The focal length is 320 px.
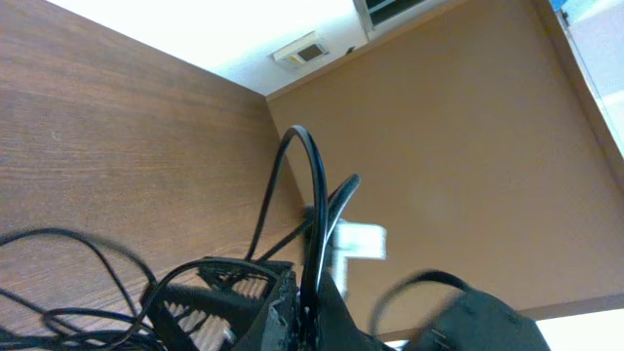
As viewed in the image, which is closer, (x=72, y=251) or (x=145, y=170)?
(x=72, y=251)

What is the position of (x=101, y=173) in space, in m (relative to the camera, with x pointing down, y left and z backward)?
(-0.004, 0.268, -0.400)

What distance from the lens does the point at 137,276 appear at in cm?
39.5

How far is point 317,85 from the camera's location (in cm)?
100.5

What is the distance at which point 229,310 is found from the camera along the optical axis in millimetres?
174

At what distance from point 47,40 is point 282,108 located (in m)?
0.69

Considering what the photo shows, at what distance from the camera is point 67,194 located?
35.1 cm

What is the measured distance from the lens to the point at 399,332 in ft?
3.04

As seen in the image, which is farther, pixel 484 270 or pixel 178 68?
pixel 484 270

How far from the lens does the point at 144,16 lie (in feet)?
1.67

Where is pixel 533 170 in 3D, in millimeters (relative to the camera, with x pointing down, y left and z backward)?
(-16, -570, -809)

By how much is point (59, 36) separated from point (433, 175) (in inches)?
33.33

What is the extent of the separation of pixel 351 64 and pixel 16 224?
871 millimetres

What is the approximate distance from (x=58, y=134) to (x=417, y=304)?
0.91m

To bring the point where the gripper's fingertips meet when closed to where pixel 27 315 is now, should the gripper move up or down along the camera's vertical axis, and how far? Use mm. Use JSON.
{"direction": "down", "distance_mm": 92}

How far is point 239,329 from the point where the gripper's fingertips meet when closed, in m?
0.10

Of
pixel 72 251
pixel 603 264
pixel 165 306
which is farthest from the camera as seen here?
pixel 603 264

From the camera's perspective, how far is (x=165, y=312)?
7.52 inches

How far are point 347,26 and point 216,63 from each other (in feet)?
1.10

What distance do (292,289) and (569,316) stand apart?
0.99 m

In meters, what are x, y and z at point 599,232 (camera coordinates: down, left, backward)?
(0.137, -0.697, -0.763)

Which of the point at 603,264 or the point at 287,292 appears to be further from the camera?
the point at 603,264

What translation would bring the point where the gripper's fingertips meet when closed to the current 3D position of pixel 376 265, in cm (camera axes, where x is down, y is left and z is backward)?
(23.3, -19.2, -85.0)

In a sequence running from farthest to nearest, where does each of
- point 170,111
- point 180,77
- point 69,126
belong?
1. point 180,77
2. point 170,111
3. point 69,126

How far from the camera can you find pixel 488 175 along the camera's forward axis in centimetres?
84.4

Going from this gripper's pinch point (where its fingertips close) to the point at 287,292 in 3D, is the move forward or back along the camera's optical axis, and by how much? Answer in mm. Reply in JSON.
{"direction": "back", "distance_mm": 18}

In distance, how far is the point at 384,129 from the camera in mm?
936
